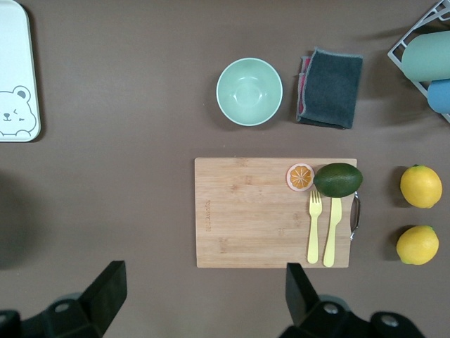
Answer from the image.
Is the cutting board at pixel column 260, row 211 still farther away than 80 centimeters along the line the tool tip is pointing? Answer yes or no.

No

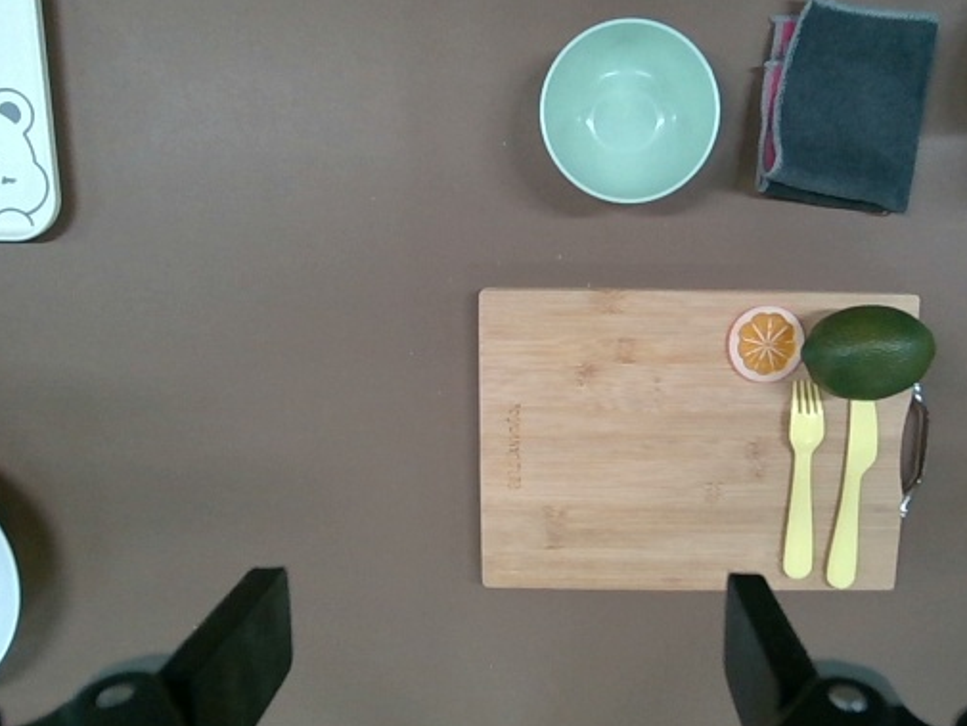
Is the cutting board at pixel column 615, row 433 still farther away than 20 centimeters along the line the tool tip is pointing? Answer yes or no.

Yes

